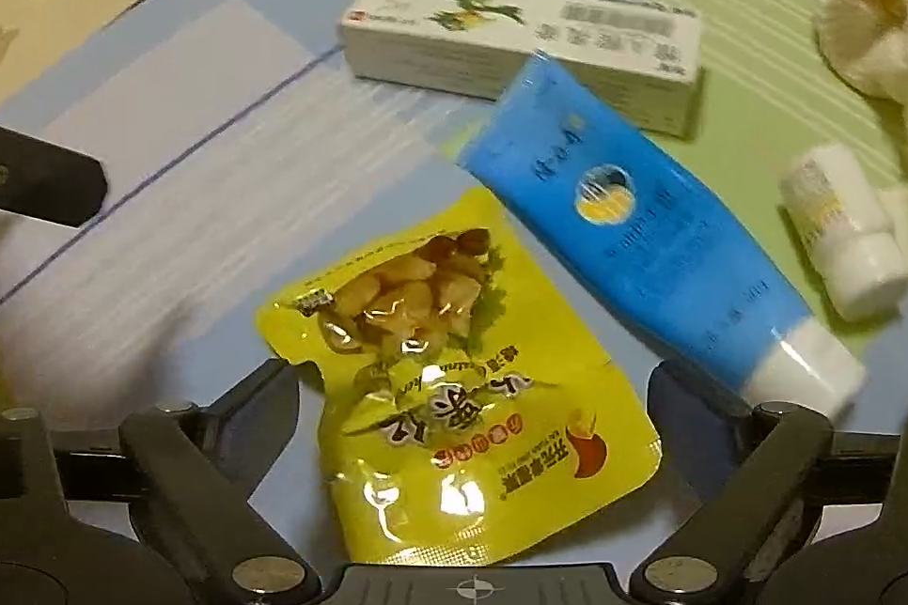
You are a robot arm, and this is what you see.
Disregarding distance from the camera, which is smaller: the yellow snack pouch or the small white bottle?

the small white bottle

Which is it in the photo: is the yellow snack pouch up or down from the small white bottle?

down

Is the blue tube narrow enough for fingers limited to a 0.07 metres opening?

yes

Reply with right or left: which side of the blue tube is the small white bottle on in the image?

right

